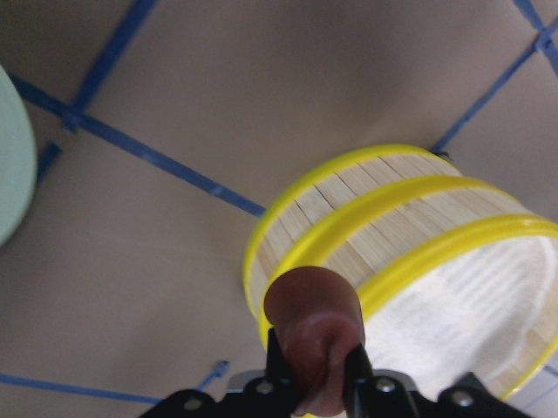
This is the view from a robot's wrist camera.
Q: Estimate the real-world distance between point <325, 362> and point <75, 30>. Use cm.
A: I get 20.9 cm.
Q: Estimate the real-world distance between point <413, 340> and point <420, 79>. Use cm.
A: I get 20.3 cm.
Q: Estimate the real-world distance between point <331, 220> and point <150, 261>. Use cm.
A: I get 14.6 cm.
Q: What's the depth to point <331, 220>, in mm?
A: I'd say 271 mm.
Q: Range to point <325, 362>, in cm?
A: It's 13.6 cm away.
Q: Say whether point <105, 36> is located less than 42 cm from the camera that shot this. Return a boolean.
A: true
